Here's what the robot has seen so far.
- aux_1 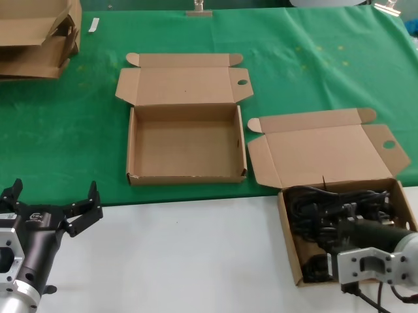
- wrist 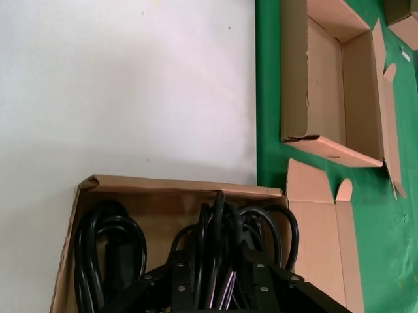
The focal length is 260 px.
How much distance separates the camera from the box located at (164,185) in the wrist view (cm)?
17.9 centimeters
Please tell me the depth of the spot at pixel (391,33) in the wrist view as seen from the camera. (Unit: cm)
64.3 centimeters
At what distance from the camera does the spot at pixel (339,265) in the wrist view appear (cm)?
34.9 centimeters
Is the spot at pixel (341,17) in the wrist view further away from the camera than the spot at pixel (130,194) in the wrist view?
Yep
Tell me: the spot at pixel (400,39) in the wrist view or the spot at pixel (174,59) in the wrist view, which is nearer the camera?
The spot at pixel (174,59) in the wrist view
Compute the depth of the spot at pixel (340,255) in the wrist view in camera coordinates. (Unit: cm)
35.5 centimeters
